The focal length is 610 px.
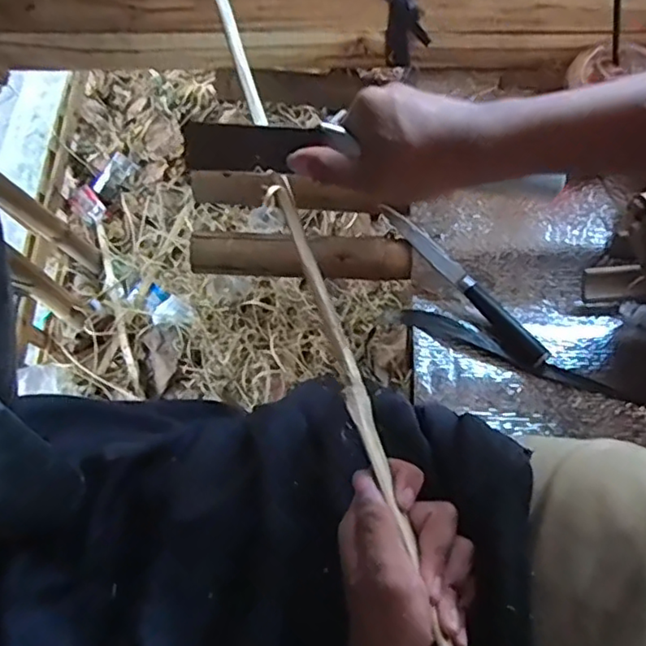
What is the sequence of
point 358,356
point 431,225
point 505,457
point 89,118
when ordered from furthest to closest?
1. point 89,118
2. point 358,356
3. point 431,225
4. point 505,457

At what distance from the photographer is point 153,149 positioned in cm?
124.5

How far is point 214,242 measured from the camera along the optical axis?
63.7 cm

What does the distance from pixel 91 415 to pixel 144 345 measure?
1.751 feet

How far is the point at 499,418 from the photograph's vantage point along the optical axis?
555mm

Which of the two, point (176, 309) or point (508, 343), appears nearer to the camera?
point (508, 343)

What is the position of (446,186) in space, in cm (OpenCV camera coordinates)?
(8.2, -9.1, 40.3)

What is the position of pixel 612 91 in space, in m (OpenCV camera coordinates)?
(0.166, -0.133, 0.347)

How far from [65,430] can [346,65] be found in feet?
1.564

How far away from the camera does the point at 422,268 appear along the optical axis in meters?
0.621

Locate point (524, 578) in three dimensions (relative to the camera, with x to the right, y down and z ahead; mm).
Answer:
(120, 152, 363)

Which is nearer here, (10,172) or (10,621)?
(10,621)

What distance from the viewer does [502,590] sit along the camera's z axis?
0.360 meters

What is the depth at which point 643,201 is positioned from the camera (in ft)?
1.569

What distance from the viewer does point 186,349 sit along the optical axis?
110.1 centimetres

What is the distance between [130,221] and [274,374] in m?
0.445

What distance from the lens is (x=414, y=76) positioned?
0.684m

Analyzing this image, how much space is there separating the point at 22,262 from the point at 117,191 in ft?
1.191

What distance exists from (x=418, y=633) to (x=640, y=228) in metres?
0.350

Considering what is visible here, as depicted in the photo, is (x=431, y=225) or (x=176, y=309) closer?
(x=431, y=225)

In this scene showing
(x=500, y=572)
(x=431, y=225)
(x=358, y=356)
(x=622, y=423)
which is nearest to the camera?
(x=500, y=572)

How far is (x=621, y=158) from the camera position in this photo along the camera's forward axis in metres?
0.364

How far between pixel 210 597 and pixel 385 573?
0.152 m
